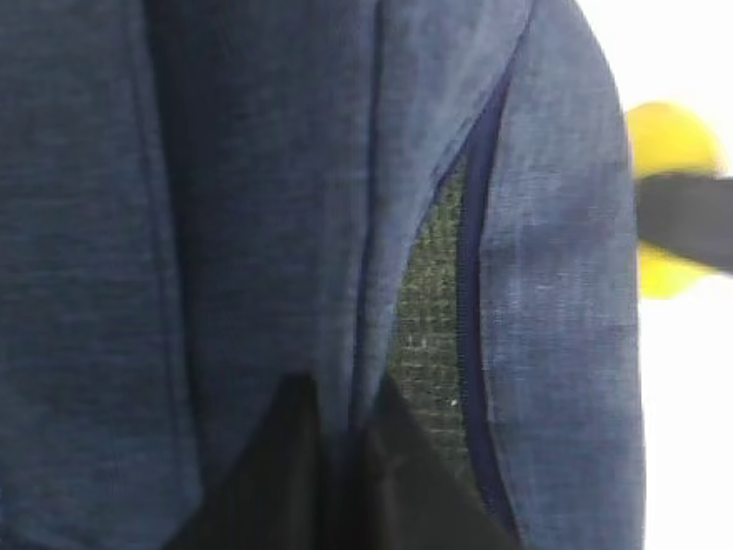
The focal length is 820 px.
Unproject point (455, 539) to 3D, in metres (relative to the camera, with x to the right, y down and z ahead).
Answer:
(0.008, 0.025, 0.079)

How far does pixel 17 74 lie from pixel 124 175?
24mm

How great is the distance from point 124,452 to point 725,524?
0.711m

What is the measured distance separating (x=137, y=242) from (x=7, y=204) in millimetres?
21

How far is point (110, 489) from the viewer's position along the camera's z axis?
0.422ft

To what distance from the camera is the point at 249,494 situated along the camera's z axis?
3.37 inches

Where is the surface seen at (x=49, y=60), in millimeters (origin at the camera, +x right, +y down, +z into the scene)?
(-51, -34, 128)

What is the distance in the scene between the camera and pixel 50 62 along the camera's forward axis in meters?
0.128

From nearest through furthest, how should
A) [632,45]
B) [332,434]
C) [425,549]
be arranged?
[425,549]
[332,434]
[632,45]

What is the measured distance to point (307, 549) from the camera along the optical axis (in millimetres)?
82

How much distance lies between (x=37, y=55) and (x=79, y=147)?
0.64 inches

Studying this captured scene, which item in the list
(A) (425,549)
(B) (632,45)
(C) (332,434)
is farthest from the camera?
(B) (632,45)

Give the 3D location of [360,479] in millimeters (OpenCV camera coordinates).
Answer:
(-1, 23, 97)

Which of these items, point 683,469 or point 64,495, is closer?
point 64,495

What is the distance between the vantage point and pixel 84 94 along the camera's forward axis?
12.9 centimetres

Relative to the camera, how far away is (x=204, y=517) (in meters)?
0.082

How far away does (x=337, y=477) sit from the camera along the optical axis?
10.6 centimetres

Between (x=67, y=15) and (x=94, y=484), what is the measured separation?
7.4 centimetres

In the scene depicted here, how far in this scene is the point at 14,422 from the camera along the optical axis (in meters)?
0.128

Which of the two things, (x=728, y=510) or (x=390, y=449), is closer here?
(x=390, y=449)

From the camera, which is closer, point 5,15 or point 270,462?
point 270,462

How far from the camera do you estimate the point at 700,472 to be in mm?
691
